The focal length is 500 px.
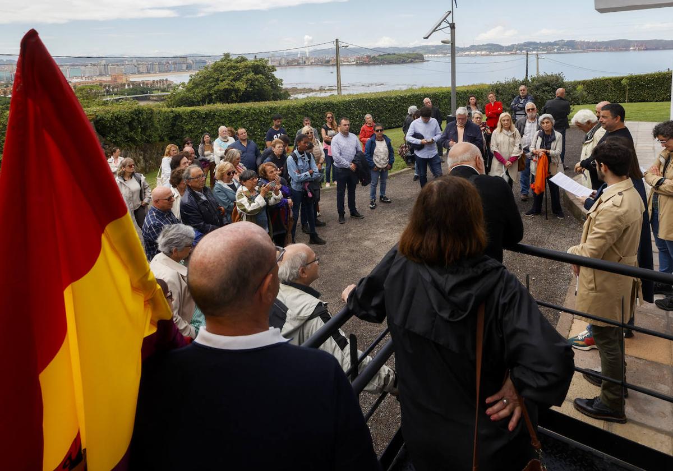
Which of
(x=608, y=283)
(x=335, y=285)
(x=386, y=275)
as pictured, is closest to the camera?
(x=386, y=275)

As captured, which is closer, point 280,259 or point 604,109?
point 280,259

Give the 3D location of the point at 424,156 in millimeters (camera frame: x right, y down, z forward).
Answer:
(1869, -1678, 10594)

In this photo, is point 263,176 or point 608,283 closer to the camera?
point 608,283

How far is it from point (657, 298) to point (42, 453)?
6.11m

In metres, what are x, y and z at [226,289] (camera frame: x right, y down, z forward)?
(-0.32, 0.16, 1.45)

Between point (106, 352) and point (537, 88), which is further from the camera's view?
point (537, 88)

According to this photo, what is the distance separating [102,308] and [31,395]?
0.25 meters

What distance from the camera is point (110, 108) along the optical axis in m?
19.3

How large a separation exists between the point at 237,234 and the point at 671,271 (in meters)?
5.81

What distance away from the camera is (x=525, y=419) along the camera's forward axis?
203 centimetres

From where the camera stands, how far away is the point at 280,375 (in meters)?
1.36

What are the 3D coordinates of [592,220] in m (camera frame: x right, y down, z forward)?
(2.00, -0.12, 3.88)

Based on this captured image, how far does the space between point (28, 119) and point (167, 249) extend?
3217 mm

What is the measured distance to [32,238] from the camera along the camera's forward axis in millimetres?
1152

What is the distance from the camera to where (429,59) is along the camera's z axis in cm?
7381

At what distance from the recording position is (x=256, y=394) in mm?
1339

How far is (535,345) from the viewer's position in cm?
177

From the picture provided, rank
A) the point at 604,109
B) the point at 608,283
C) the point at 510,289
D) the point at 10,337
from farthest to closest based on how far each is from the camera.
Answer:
the point at 604,109 > the point at 608,283 > the point at 510,289 > the point at 10,337

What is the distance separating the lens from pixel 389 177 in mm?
13344

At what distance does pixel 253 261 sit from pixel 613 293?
11.1 feet

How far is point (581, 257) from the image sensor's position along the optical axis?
2.75 metres

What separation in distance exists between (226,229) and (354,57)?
7767 cm
